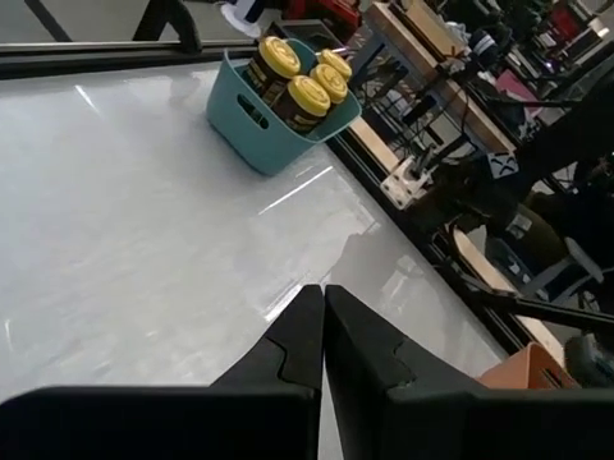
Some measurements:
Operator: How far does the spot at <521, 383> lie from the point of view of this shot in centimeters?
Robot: around 45.2 centimetres
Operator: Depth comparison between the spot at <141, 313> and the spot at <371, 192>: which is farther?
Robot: the spot at <371, 192>
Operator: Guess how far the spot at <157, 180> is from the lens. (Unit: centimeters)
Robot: around 38.7 centimetres
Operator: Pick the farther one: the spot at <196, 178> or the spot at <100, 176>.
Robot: the spot at <196, 178>
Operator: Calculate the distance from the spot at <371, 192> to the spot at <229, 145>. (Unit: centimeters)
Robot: around 24.1 centimetres
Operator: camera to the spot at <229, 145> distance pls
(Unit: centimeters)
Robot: around 48.4 centimetres
